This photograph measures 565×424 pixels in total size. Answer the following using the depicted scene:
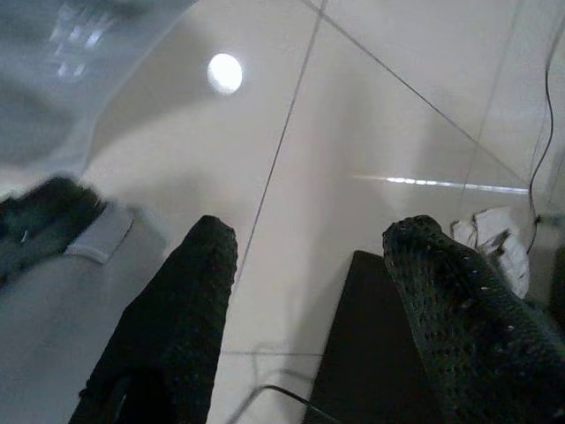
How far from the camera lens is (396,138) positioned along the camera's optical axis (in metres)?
0.764

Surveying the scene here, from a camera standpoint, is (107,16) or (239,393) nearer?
(107,16)

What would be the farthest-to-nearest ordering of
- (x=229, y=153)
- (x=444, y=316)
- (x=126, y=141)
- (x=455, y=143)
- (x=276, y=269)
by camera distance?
(x=455, y=143), (x=276, y=269), (x=229, y=153), (x=126, y=141), (x=444, y=316)

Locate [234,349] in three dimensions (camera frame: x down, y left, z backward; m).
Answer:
(0.233, 0.078, -0.586)

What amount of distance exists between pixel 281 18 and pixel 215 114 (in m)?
0.191

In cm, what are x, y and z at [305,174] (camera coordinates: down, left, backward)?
(-6.1, -4.2, -62.6)

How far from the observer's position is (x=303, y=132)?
612 millimetres

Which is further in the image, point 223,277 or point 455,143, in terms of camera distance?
point 455,143

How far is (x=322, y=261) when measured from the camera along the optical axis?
678 millimetres

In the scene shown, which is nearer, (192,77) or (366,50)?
(192,77)

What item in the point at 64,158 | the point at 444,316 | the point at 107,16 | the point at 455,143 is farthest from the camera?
the point at 455,143

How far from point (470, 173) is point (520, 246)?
0.299 meters

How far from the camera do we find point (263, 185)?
0.582 metres

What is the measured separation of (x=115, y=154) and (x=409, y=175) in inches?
24.19

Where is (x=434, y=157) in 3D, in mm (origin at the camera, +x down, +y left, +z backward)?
(-122, -366, -838)

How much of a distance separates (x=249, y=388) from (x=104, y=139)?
1.523 feet

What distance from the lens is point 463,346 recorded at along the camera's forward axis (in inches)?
2.53

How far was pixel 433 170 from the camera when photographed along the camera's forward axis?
84.0 cm

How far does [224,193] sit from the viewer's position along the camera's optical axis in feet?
1.781

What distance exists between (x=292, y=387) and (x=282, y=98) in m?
0.528

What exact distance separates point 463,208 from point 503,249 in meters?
0.170

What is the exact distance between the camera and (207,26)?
492 millimetres

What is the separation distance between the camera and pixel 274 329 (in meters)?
0.629
